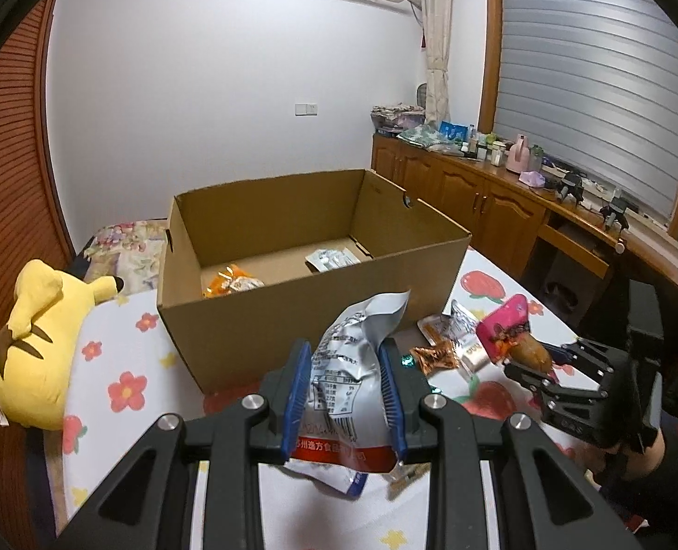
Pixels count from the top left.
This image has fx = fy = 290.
What depth would a depth sensor at the camera report for the spot at pixel <227, 96>? No need to be exact. Don't use digits.
Answer:
sixty inches
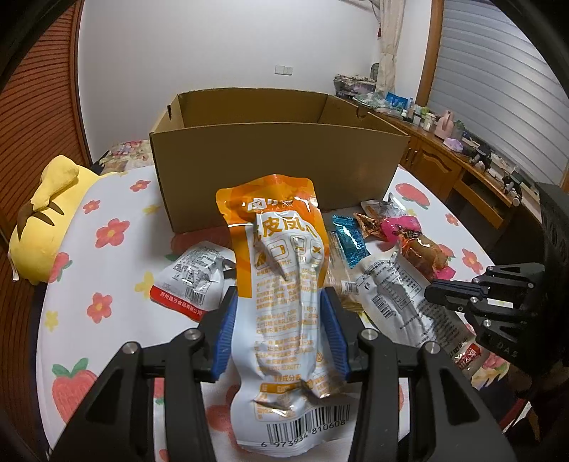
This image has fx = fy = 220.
What depth would a depth sensor at the camera report for the spot at pixel <451, 276>? No need to be exact. Don't use digits.
Answer:
eight inches
